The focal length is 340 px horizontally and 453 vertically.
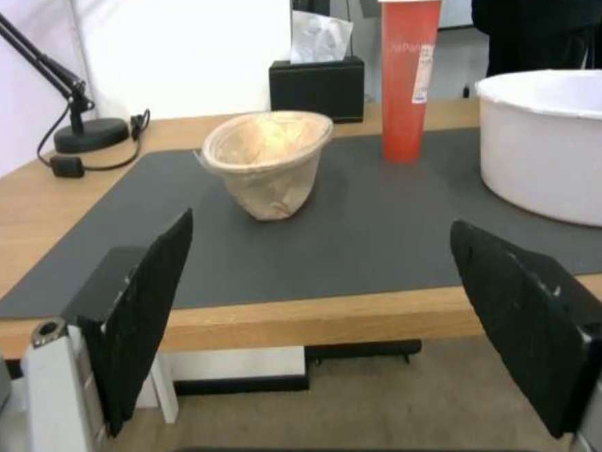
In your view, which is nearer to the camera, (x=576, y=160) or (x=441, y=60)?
(x=576, y=160)

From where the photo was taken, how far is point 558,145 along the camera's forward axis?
32.7 centimetres

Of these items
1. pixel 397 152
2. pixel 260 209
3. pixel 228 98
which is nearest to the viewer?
pixel 260 209

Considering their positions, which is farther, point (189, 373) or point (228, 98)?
point (189, 373)

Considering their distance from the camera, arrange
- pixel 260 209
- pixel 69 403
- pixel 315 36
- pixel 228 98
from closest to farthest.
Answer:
pixel 69 403 < pixel 260 209 < pixel 315 36 < pixel 228 98

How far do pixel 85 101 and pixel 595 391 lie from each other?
0.850 m

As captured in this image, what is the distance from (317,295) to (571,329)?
0.720 ft

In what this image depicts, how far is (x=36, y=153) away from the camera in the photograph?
2.914 feet

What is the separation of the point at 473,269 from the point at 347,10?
307.8 cm

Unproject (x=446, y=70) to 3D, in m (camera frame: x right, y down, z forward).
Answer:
(1.183, -0.949, 2.753)

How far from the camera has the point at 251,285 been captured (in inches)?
11.88

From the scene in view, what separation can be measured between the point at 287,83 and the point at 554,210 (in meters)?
0.502

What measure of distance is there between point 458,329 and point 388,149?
287mm

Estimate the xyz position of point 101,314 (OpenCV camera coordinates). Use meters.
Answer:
(-0.050, 0.017, 0.082)

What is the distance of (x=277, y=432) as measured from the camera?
1085mm

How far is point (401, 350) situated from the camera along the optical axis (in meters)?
1.305

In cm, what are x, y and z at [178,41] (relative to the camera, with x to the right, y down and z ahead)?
(-30.7, -34.5, 83.0)

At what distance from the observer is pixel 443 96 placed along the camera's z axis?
110.98 inches

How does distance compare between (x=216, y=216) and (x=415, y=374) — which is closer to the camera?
(x=216, y=216)

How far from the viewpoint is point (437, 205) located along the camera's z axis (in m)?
0.403

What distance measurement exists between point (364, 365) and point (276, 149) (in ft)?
3.206

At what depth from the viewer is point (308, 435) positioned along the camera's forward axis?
1079mm

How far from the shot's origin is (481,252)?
105mm
